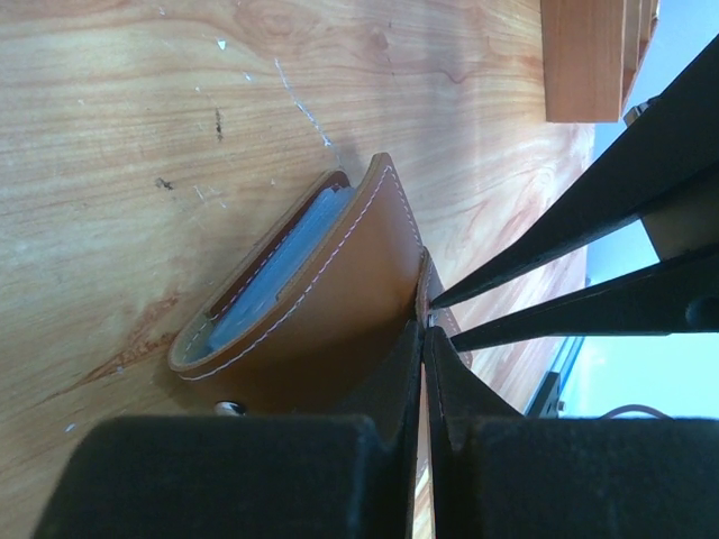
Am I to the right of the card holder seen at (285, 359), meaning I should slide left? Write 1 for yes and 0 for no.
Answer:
1
